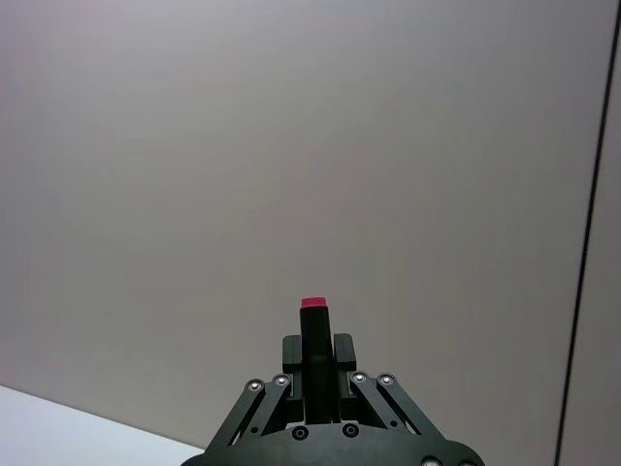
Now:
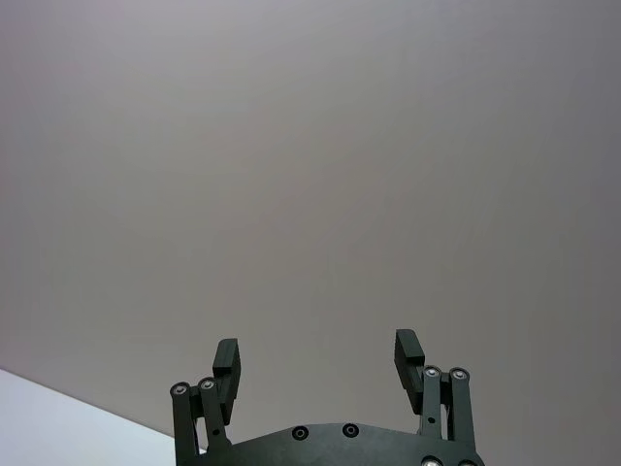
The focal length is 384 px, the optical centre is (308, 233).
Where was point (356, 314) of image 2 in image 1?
[285, 290]
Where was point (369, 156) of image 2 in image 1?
[285, 153]
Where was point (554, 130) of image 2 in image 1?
[433, 130]
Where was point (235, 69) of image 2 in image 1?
[154, 69]
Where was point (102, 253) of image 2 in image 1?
[41, 250]
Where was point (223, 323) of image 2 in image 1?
[169, 306]
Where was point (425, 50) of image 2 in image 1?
[326, 58]
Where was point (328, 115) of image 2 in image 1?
[246, 115]
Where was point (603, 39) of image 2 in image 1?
[464, 55]
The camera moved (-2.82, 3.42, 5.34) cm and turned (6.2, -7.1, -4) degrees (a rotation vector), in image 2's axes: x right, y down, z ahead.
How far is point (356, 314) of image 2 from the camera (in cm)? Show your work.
Match in image 1: (285, 290)
Lens distortion: small
With the camera's turn undone = (285, 290) rotated by (-6.2, 7.1, 4) degrees = (327, 333)
Shift in x = 327 - 356 = -29 px
Pixels from centre = 327 - 308 = 19 px
Depth = (focal length · move right - pixels from centre · move ahead) / shift = (384 · (-2.82) - 19 · 5.34) / (-29) = (-1082.88 - 101.46) / (-29) = -1184.34 / (-29) = 40.8 cm
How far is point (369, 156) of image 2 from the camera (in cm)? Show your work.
Match in image 1: (285, 153)
Lens distortion: small
With the camera's turn undone = (285, 153) rotated by (-6.2, 7.1, 4) degrees = (337, 196)
Shift in y = 196 - 156 = 40 px
Pixels from centre = 196 - 233 = -37 px
Depth = (focal length · move down - pixels from centre · move ahead) / shift = (384 · 3.42 - (-37) · 5.34) / 40 = (1313.28 - (-197.58)) / 40 = 1510.86 / 40 = 37.8 cm
